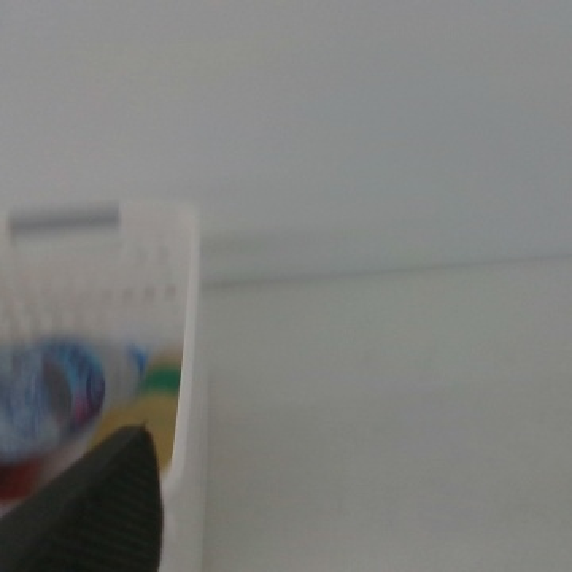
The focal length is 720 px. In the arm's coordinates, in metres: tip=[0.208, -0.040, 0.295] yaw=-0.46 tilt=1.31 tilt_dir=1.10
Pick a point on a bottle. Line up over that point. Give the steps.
Bottle: at (32, 390)
Going straight down, the gripper lands: below the picture
Offset right in the picture ≈ -0.191 m
Offset up in the picture ≈ 0.233 m
Picture right, in the arm's axes = (cos(yaw), sin(yaw)) = (cos(-0.46), sin(-0.46)) = (0.896, -0.444)
Picture up, in the arm's axes = (-sin(yaw), cos(yaw)) = (0.444, 0.896)
Move = offset right * picture right + offset up * picture up = -0.191 * (0.896, -0.444) + 0.233 * (0.444, 0.896) = (-0.068, 0.294) m
New position = tip + move = (0.208, -0.040) + (-0.068, 0.294) = (0.140, 0.254) m
Distance to move = sqrt((-0.068)^2 + 0.294^2) = 0.302 m
Lined up to begin with (within 0.02 m)? 0.302 >= 0.02, so no
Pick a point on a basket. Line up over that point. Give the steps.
Basket: at (86, 270)
Going straight down, the gripper lands: below the picture
Offset right in the picture ≈ -0.190 m
Offset up in the picture ≈ 0.342 m
Picture right, in the arm's axes = (cos(yaw), sin(yaw)) = (cos(-0.46), sin(-0.46)) = (0.896, -0.444)
Picture up, in the arm's axes = (-sin(yaw), cos(yaw)) = (0.444, 0.896)
Move = offset right * picture right + offset up * picture up = -0.190 * (0.896, -0.444) + 0.342 * (0.444, 0.896) = (-0.018, 0.391) m
New position = tip + move = (0.208, -0.040) + (-0.018, 0.391) = (0.190, 0.351) m
Distance to move = sqrt((-0.018)^2 + 0.391^2) = 0.391 m
Lined up to begin with (within 0.02 m)? 0.391 >= 0.02, so no
